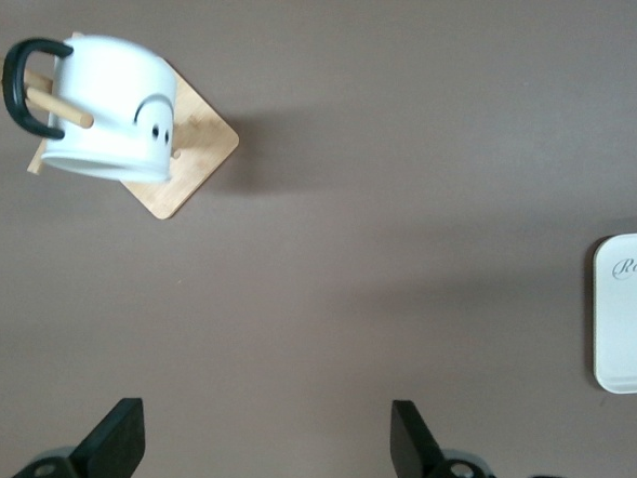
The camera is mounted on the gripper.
How much more must the gripper move forward for its fingers to be level with the cup @ (107, 76)? In mm, please.
approx. 139 mm
How far must the fingertips go to be at the black handle @ (15, 60)? In mm, please.
approx. 263 mm
how far to strafe and how far to raise or lower to aim at the cup @ (107, 76)
In mm, please.
119 mm to the left; 180 mm up
